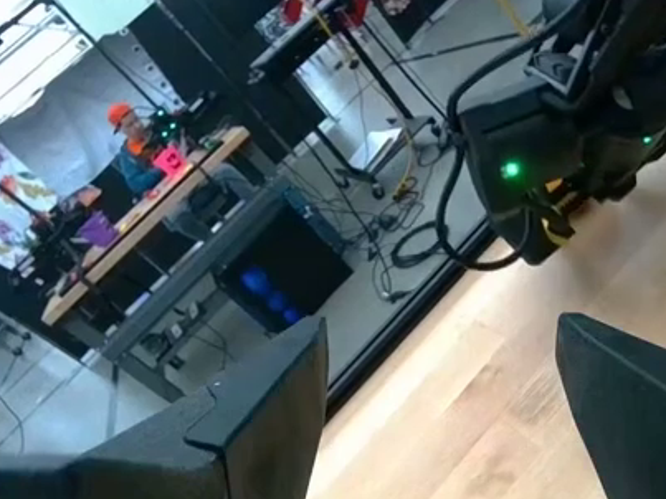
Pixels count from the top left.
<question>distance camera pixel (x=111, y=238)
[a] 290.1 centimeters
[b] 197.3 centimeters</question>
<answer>[a]</answer>
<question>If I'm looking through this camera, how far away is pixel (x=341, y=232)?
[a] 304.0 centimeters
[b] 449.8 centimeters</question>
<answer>[a]</answer>
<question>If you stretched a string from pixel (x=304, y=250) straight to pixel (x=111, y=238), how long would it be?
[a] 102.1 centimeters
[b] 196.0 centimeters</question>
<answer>[a]</answer>
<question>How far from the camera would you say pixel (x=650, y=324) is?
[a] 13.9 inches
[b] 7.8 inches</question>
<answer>[a]</answer>
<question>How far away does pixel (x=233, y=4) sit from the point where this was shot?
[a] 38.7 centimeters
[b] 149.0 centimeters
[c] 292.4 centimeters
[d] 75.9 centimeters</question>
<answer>[c]</answer>
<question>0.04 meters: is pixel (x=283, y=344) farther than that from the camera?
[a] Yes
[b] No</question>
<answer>[a]</answer>
